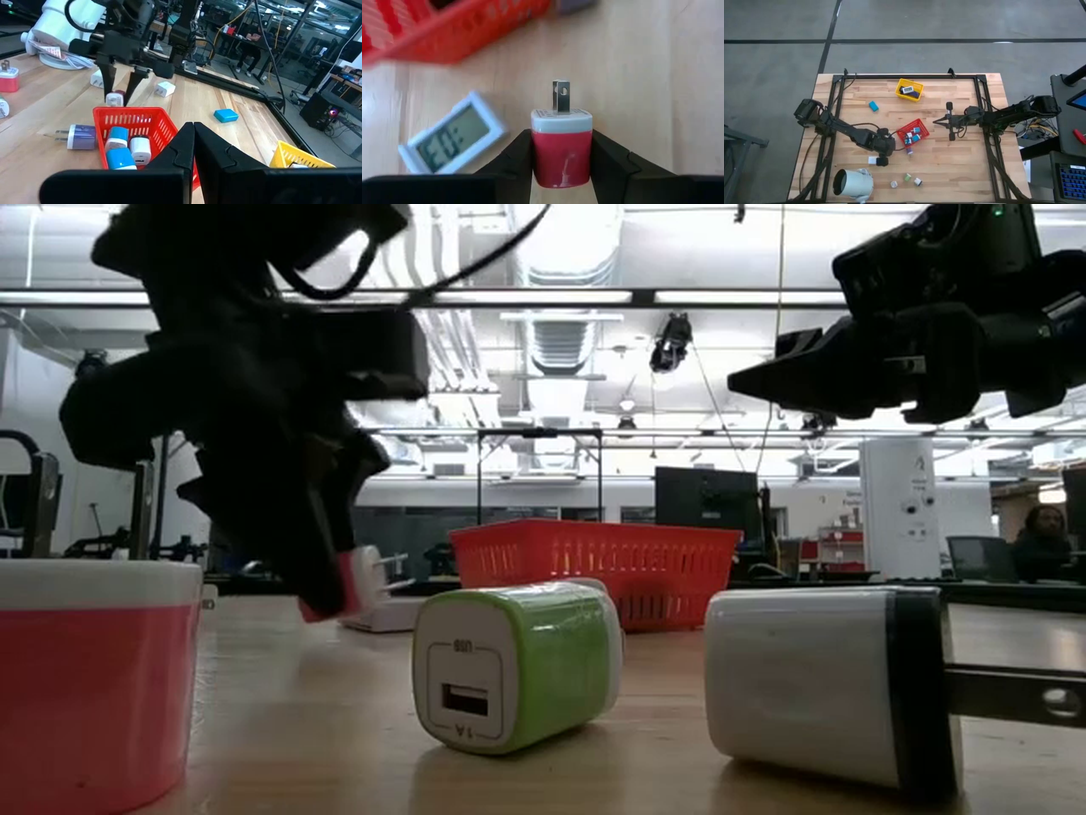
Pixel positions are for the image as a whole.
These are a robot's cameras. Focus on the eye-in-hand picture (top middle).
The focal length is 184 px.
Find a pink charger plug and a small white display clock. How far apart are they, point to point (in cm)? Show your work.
Pink charger plug: at (561, 148), depth ≈ 8.2 cm
Small white display clock: at (452, 139), depth ≈ 11.4 cm
Difference in the image plane ≈ 6.5 cm
Depth difference = 11.4 − 8.2 = 3.2 cm
Straight-line distance = √(difference in the image plane² + depth difference²) = √(6.5² + 3.2²) = 7.2 cm
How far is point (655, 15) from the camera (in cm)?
12.6
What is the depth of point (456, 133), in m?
0.11
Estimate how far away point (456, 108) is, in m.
0.11
